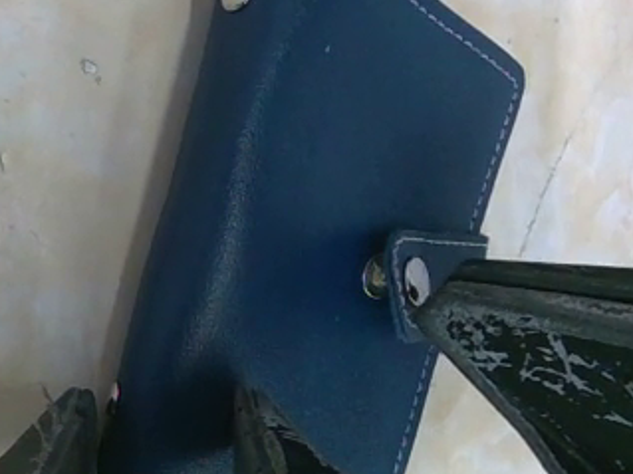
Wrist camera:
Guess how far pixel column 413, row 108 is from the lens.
17 centimeters.
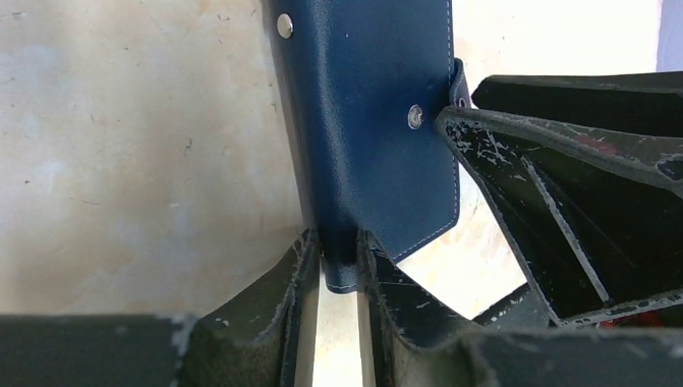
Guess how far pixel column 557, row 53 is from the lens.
30 centimeters.
